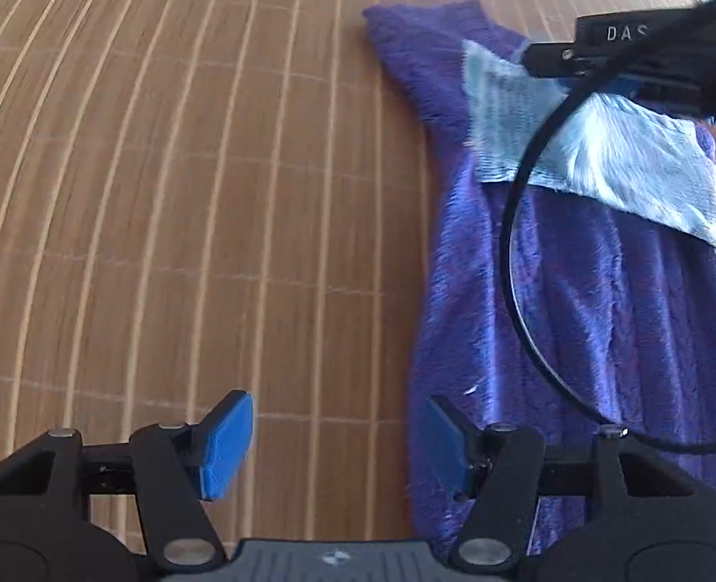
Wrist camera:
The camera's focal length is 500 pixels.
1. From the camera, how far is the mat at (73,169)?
That's 23.3 cm.
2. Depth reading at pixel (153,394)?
Looks like 21.7 cm.
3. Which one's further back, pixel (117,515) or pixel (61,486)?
Pixel (117,515) sits farther back.
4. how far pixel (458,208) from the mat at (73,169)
Roughly 21.3 cm in a straight line.
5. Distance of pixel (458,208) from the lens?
About 26.8 cm.
